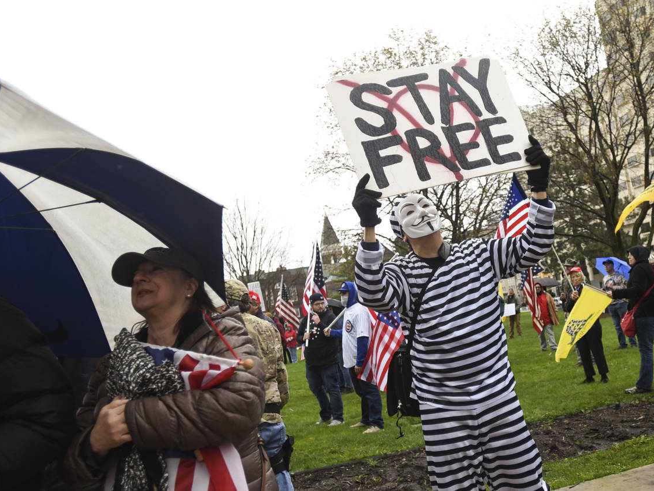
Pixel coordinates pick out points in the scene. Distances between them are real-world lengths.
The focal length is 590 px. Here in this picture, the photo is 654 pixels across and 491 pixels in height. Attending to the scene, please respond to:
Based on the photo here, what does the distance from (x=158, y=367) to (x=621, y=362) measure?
11455 millimetres

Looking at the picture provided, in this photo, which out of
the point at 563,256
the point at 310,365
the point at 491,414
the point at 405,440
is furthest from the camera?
the point at 563,256

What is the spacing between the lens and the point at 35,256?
3.01 m

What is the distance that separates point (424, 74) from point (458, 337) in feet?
5.49

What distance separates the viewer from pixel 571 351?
578 inches

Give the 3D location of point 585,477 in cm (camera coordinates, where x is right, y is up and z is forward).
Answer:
(214, -192, 493)

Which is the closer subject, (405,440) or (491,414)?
(491,414)

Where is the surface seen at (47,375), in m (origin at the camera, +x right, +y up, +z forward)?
(-0.97, -0.45, 2.04)

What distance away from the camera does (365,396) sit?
867 cm

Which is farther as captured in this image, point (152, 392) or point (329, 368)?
point (329, 368)

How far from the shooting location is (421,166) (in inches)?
137

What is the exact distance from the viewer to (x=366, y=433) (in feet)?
27.4

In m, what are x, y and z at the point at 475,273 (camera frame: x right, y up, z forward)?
(0.80, -0.15, 3.20)

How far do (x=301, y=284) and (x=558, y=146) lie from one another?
126 feet

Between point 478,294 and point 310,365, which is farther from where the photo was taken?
point 310,365

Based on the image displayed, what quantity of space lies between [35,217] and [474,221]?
79.2ft

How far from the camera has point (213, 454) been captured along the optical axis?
7.45 feet

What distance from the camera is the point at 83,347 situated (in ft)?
10.2

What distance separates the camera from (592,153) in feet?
84.0

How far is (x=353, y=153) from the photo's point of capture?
134 inches

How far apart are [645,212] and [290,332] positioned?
1473 cm

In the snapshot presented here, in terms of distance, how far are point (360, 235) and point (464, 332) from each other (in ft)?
75.1

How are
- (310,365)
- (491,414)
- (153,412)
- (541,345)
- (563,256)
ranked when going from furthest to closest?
1. (563,256)
2. (541,345)
3. (310,365)
4. (491,414)
5. (153,412)
